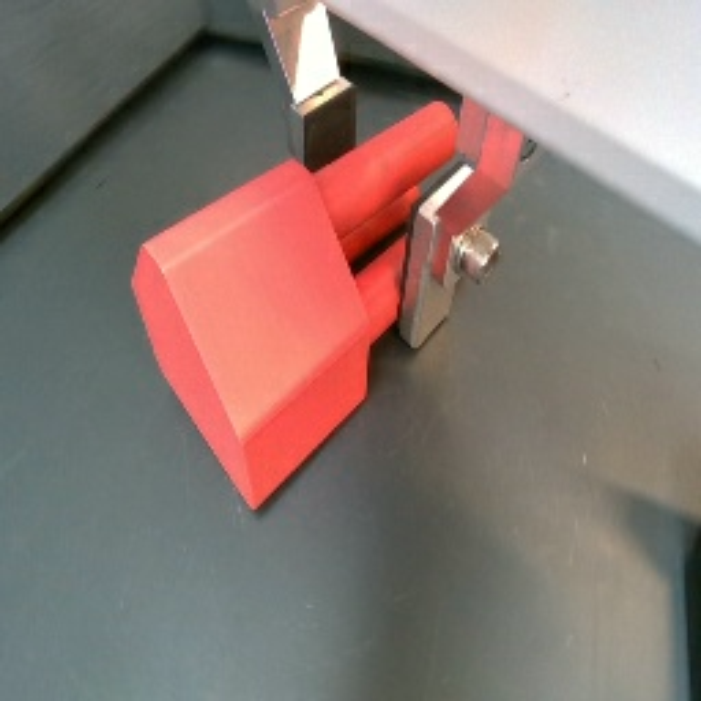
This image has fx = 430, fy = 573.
- depth check: the spot at 609,212 beyond the spot at 502,58?
= yes
- Of the spot at 264,280 and the spot at 666,340, which lies nearer to the camera?
= spot at 264,280
- how far behind the spot at 466,414, depth-wise, is the spot at 116,113? In mm, please. A rough figure will do.
= 86
- Next, the distance between the spot at 609,212 and the spot at 264,280. In mm, please. A rough figure will do.
= 143
